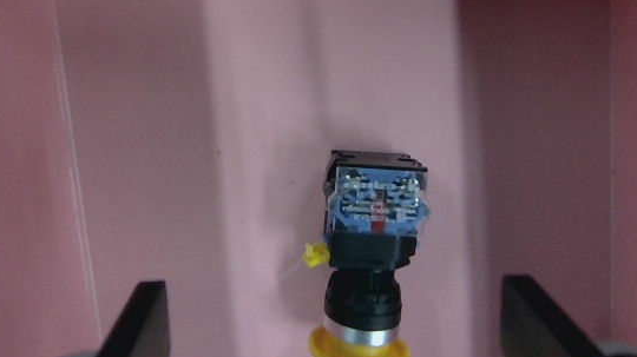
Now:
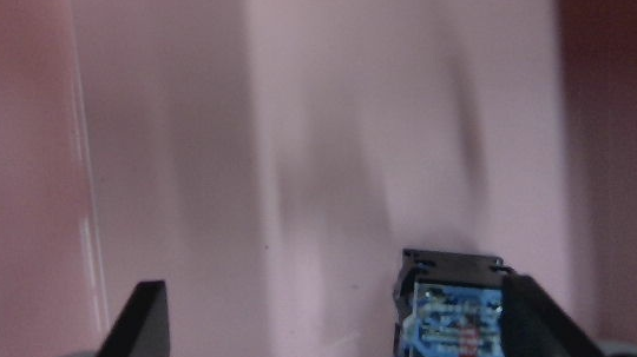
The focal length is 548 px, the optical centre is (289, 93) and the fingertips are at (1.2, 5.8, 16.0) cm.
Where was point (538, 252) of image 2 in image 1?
[438, 153]
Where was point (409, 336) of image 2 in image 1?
[332, 209]
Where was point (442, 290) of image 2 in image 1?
[358, 171]
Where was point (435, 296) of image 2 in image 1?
[353, 177]
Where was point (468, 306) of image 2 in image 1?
[378, 184]
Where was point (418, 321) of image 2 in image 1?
[339, 197]
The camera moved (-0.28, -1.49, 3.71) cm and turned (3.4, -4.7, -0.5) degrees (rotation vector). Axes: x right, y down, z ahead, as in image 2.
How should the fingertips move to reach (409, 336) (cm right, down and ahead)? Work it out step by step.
Match in image 1: (332, 209)
Lens distortion: small
Corrected for the turn = (332, 209) rotated by (-3.4, 4.7, 0.5) degrees = (377, 245)
Disparity in y = 245 − 336 = -91 px
Pixels from centre = 245 − 93 = 152 px
Depth = (focal length × move down − pixels from centre × move ahead) / disparity = (548 × (-1.49) − 152 × 3.71) / (-91) = (-816.52 − 563.92) / (-91) = -1380.44 / (-91) = 15.2 cm
Right of the camera = (x − centre x) × depth / focal length = (409 − 289) × 15.2 / 548 = 3.3 cm
Down from the camera = (y − centre y) × depth / focal length = (336 − 93) × 15.2 / 548 = 6.7 cm
From the fingertips = (right, down, depth) − fingertips = (3.3, 6.7, 15.2) − (1.2, 5.8, 16.0) = (2.1, 0.9, -0.8) cm
Between the fingers? maybe
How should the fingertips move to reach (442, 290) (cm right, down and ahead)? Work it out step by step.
Match in image 1: (358, 171)
Lens distortion: small
Corrected for the turn = (358, 171) rotated by (-3.4, 4.7, 0.5) degrees = (404, 207)
Disparity in y = 207 − 290 = -83 px
Pixels from centre = 207 − 93 = 114 px
Depth = (focal length × move down − pixels from centre × move ahead) / disparity = (548 × (-1.49) − 114 × 3.71) / (-83) = (-816.52 − 422.94) / (-83) = -1239.46 / (-83) = 14.9 cm
Right of the camera = (x − centre x) × depth / focal length = (442 − 289) × 14.9 / 548 = 4.2 cm
Down from the camera = (y − centre y) × depth / focal length = (290 − 93) × 14.9 / 548 = 5.4 cm
From the fingertips = (right, down, depth) − fingertips = (4.2, 5.4, 14.9) − (1.2, 5.8, 16.0) = (3.0, -0.4, -1.1) cm
Between the fingers? maybe
